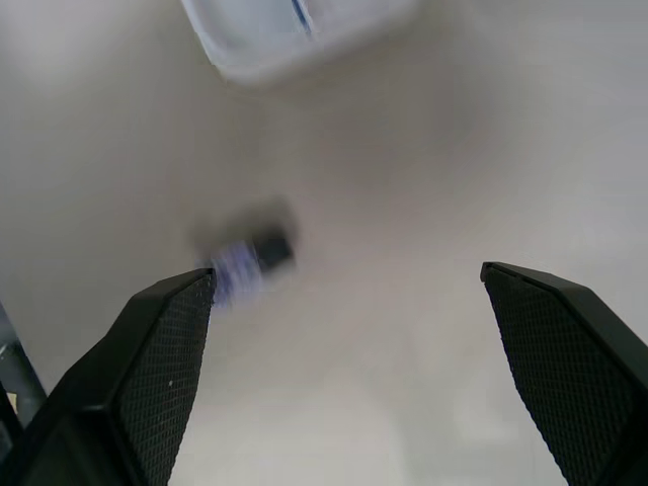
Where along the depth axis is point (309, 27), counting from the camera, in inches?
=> The distance between the lens and point (309, 27) is 5.5 inches.
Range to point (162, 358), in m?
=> Relative to the camera, point (162, 358) sits at a depth of 0.068 meters.
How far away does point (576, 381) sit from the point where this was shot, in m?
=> Point (576, 381) is at a depth of 0.066 meters.
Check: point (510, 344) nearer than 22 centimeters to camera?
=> Yes.
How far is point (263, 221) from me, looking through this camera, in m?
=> In camera coordinates, point (263, 221) has a depth of 0.145 meters.
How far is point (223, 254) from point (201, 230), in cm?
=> The estimated distance from point (201, 230) to point (223, 254) is 1.2 centimeters.
